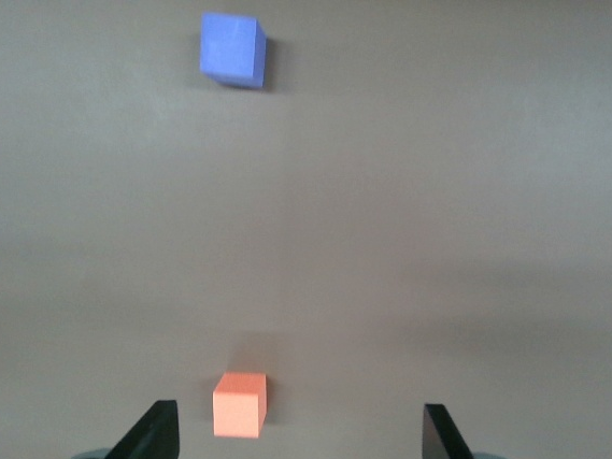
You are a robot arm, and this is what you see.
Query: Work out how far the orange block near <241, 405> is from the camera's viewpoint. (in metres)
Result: Depth: 0.555 metres.
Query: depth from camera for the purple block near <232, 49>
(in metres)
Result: Approximately 0.454 metres.
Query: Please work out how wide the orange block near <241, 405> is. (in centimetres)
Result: Probably around 7.4 centimetres.
